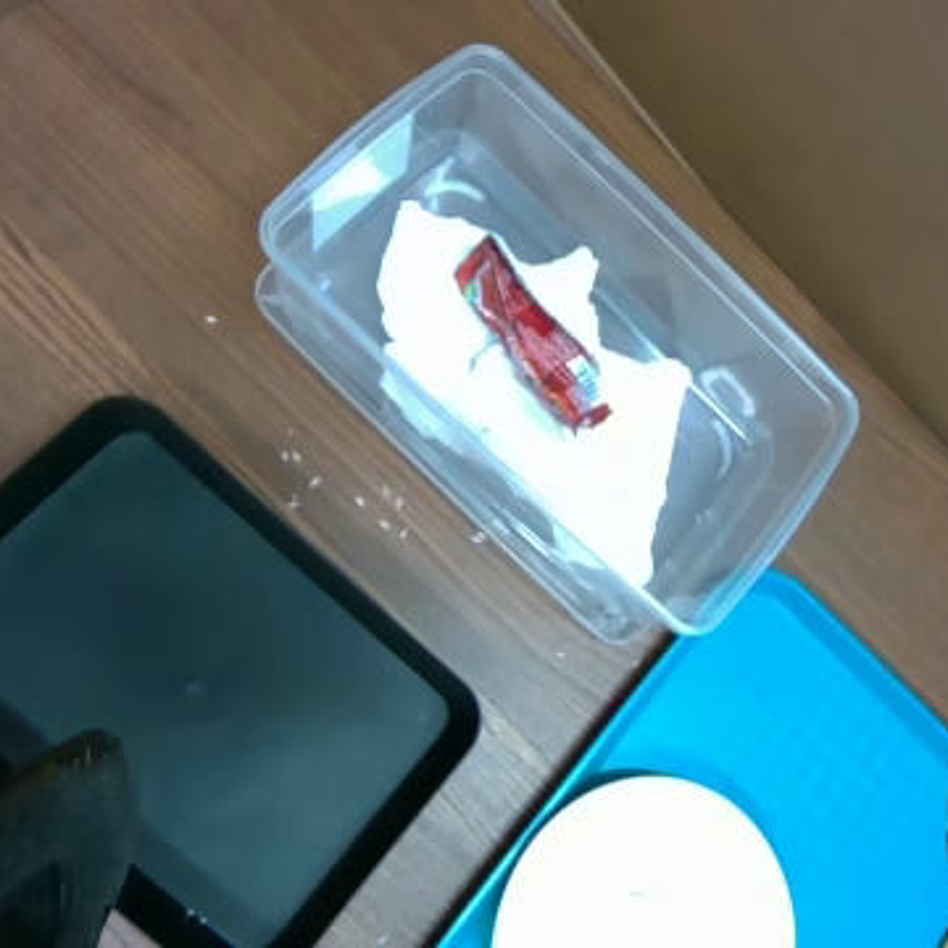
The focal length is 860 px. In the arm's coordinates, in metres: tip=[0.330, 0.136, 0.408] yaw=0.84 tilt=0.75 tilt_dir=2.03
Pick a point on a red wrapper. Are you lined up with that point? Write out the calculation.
Red wrapper: pixel (554, 359)
Where the gripper would land if lowered straight down: (303, 692)
Gap right in the image ~ 0.132 m
Gap up in the image ~ 0.202 m
Image right, in the arm's axes = (cos(yaw), sin(yaw)) = (cos(0.84), sin(0.84)) = (0.667, 0.745)
Image up, in the arm's axes = (-sin(yaw), cos(yaw)) = (-0.745, 0.667)
Move = gap right * image right + gap up * image up = 0.132 * (0.667, 0.745) + 0.202 * (-0.745, 0.667) = (-0.062, 0.233) m
Goal = tip + move = (0.330, 0.136) + (-0.062, 0.233) = (0.268, 0.369) m
Distance to move = sqrt((-0.062)**2 + 0.233**2) = 0.241 m
Lined up (within 0.02 m)? 0.241 >= 0.02, so no
